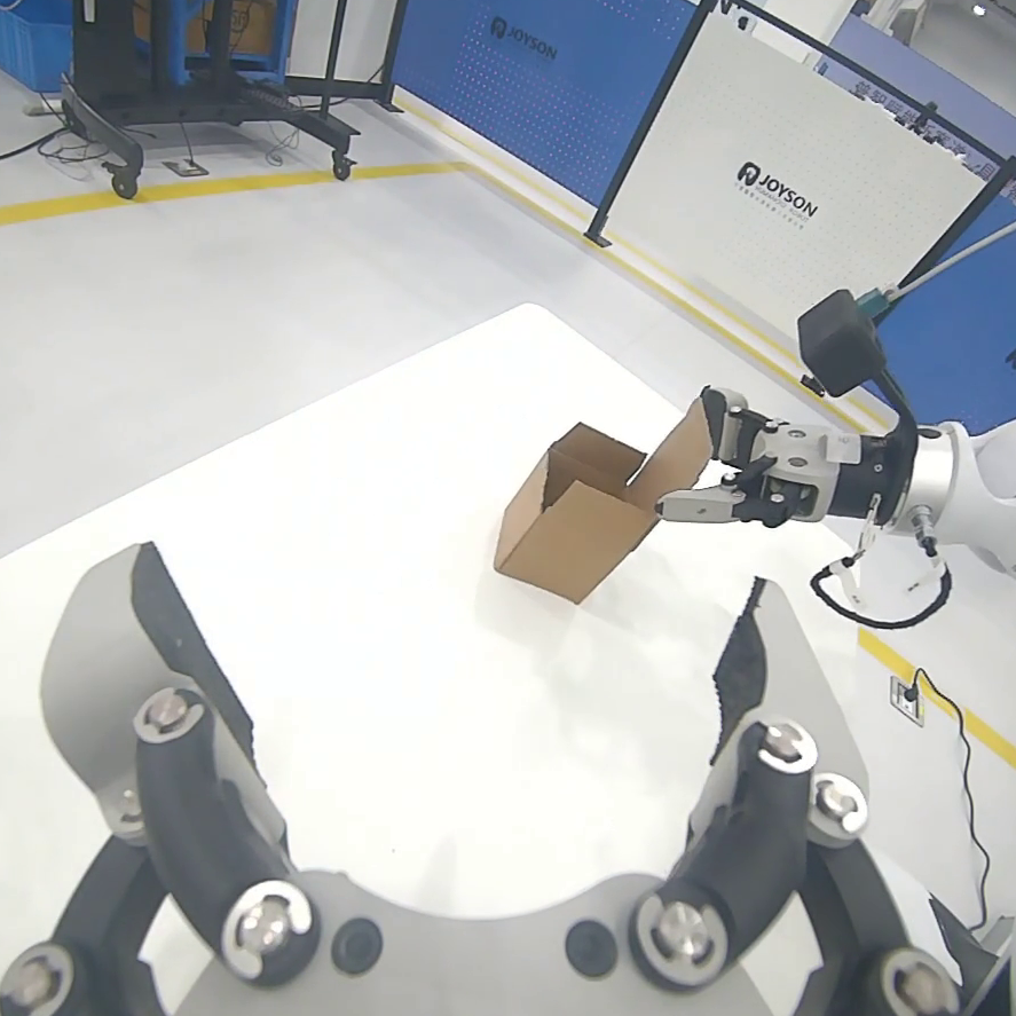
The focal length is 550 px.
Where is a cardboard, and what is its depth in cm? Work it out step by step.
Location: (585, 506)
Endpoints: (552, 443), (648, 532)
Apparent size = sqrt((648 - 552)^2 + (532 - 443)^2) = 131 px
Physical size ≈ 10.5 cm
Distance = focal length * physical size / apparent size = 550 * 10.5 / 131 = 44.1 cm
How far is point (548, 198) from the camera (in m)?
3.039
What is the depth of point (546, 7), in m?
2.532
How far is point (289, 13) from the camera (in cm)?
234.4
